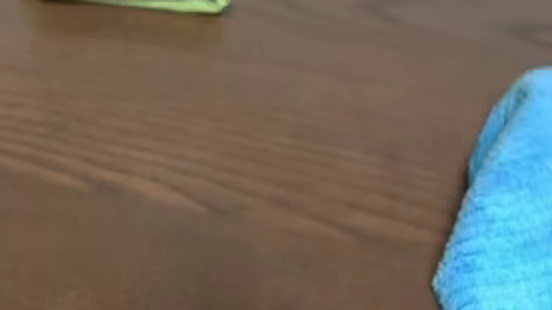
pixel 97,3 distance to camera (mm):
461
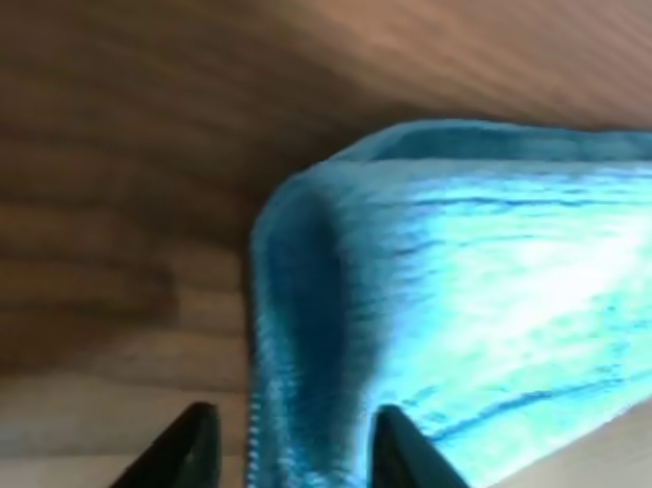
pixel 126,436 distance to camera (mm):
111
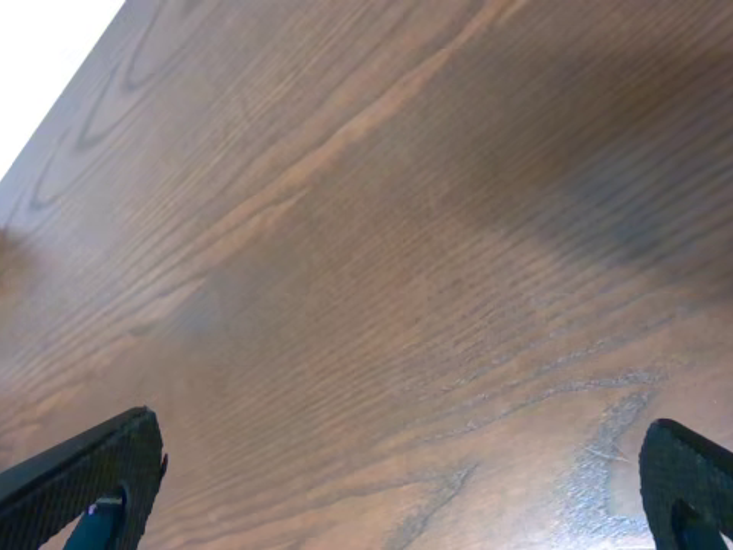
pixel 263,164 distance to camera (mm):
337
